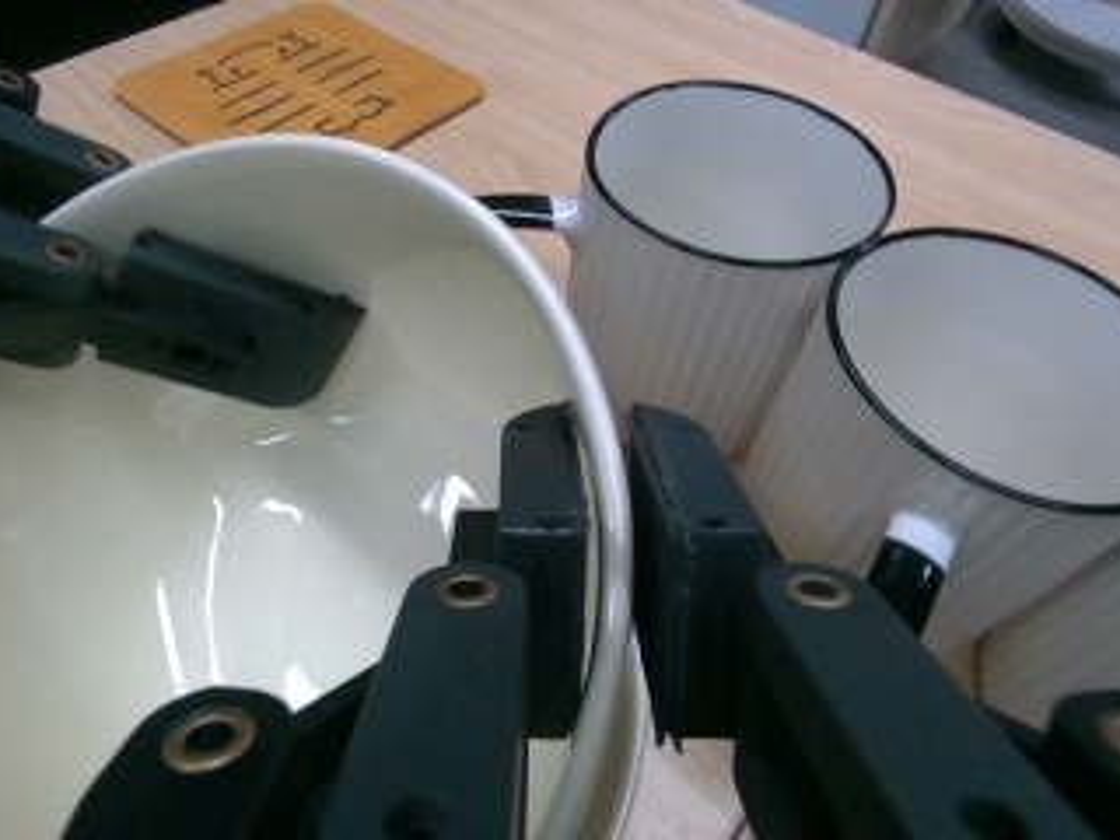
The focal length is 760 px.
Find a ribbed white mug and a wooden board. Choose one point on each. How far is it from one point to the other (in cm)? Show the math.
Ribbed white mug: pixel (995, 404), depth: about 21.3 cm
Wooden board: pixel (309, 75), depth: about 39.8 cm
Gap across the image: about 30.4 cm
Depth gap = 39.8 - 21.3 = 18.5 cm
Distance = sqrt(gap across the image^2 + depth gap^2) = sqrt(30.4^2 + 18.5^2) = 35.6 cm
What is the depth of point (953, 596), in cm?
18.2
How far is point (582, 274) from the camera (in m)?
0.227
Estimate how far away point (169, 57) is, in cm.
40.2
